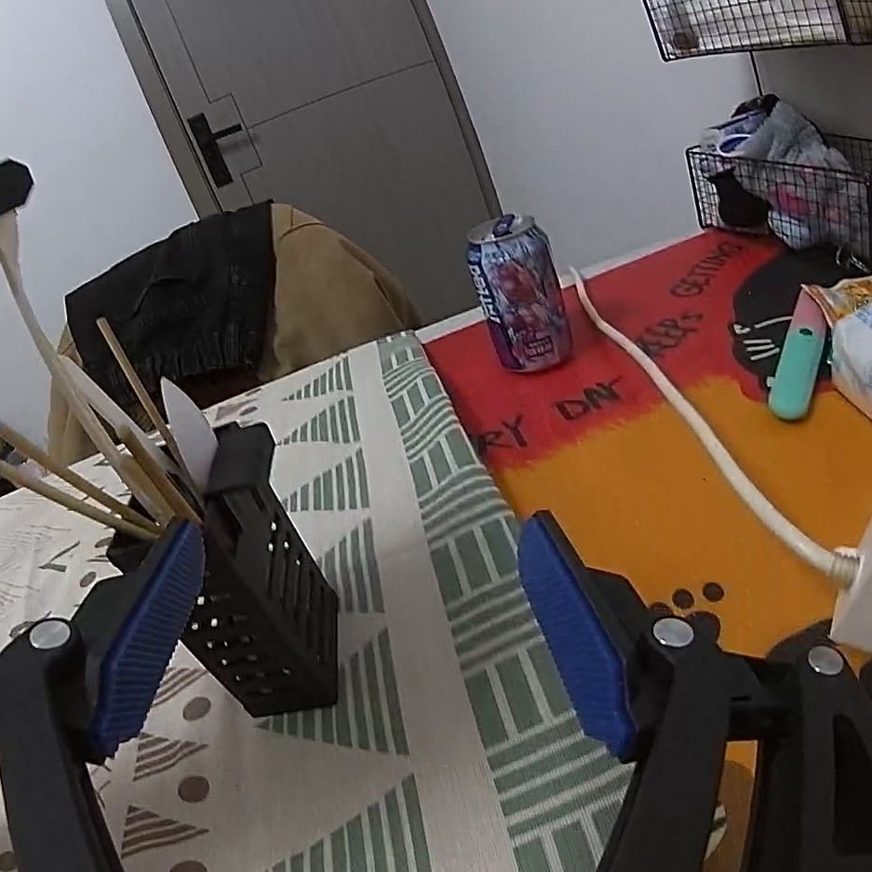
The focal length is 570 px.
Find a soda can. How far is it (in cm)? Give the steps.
Pixel: (522, 292)
Edges: (496, 218), (544, 371)
Span in pixels = √((544 − 496)² + (371 − 218)²) = 160 px
Physical span ≈ 12.3 cm
Depth = focal length × physical span ÷ span in pixels = 570 × 12.3 ÷ 160 = 43.8 cm
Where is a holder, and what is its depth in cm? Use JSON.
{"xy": [266, 618], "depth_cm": 21.0}
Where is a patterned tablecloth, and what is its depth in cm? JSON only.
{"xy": [359, 804], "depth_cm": 18.6}
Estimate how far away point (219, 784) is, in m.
0.210
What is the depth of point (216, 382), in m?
0.670
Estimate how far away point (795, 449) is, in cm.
25.6
